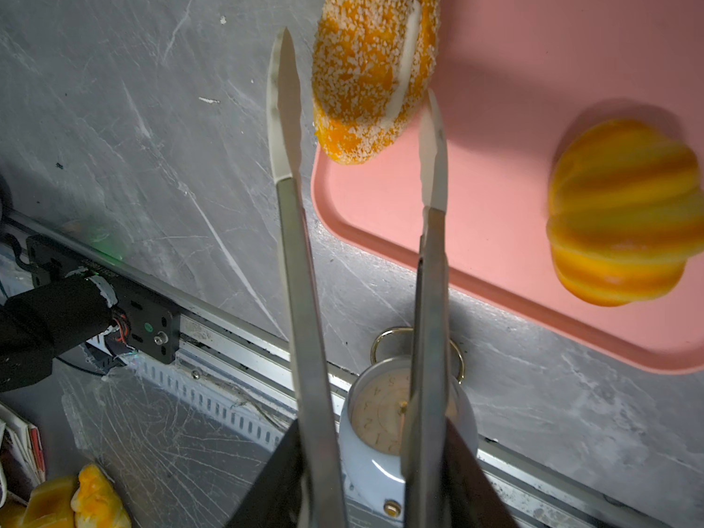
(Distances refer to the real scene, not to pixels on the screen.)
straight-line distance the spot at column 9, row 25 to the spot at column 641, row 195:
0.481 m
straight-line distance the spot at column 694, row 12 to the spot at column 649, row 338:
0.165 m
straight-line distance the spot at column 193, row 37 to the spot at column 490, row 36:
0.204 m
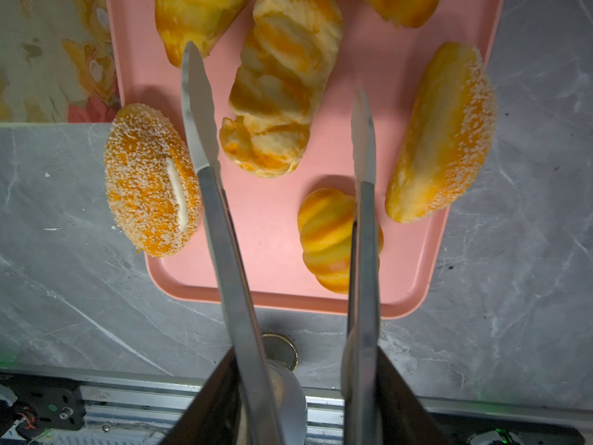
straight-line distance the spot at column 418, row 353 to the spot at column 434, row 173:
0.209 m
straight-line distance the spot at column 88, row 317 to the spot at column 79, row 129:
0.192 m
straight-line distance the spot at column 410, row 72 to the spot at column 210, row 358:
0.334 m
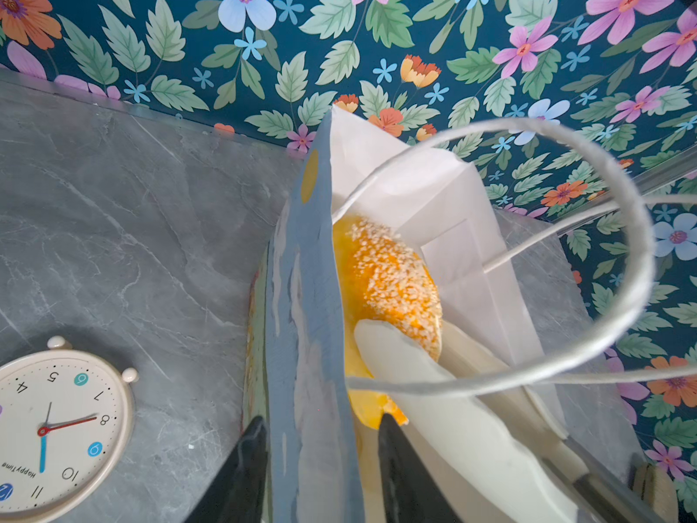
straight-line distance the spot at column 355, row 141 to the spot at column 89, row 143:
0.390 m
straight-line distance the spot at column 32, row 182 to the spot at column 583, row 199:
1.031 m
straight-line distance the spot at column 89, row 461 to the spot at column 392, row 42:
0.541 m
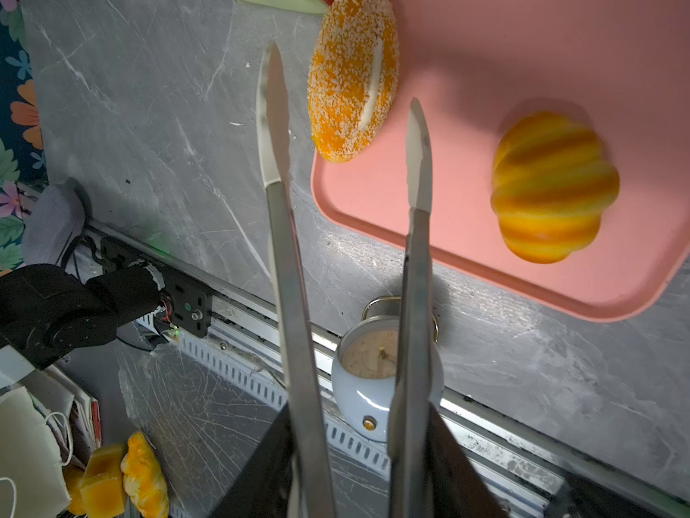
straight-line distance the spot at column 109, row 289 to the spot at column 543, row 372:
0.453 m
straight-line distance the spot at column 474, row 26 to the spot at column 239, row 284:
0.323 m
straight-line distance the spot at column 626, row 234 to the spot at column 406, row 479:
0.225 m
